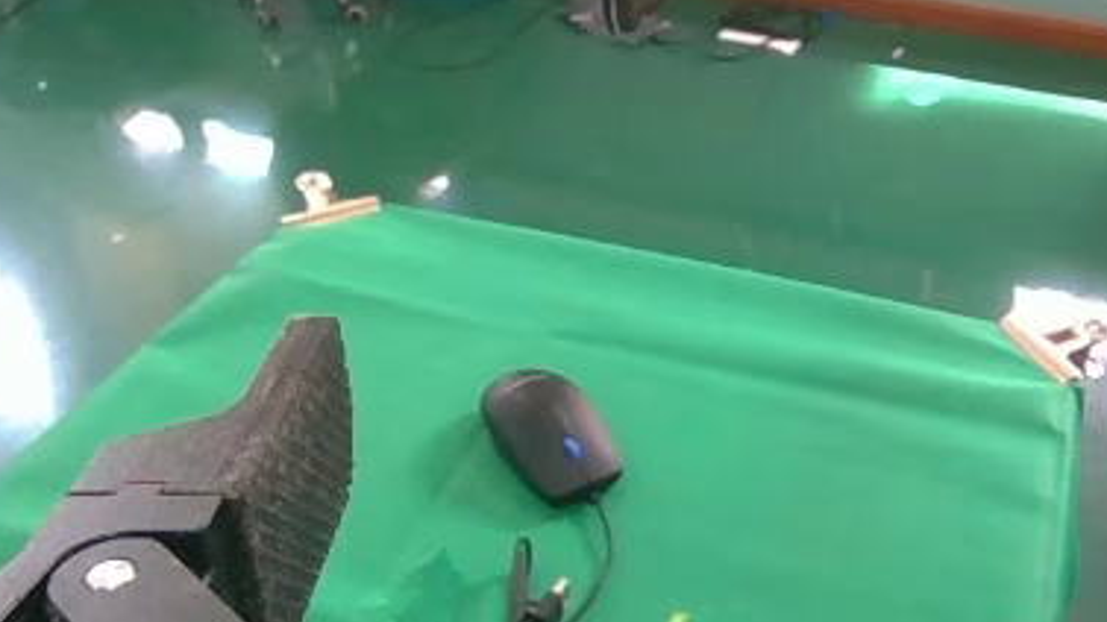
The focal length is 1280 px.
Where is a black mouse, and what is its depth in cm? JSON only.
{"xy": [550, 435], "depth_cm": 72.8}
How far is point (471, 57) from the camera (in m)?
3.308
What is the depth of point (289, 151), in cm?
290.6
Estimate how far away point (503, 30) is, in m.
3.448
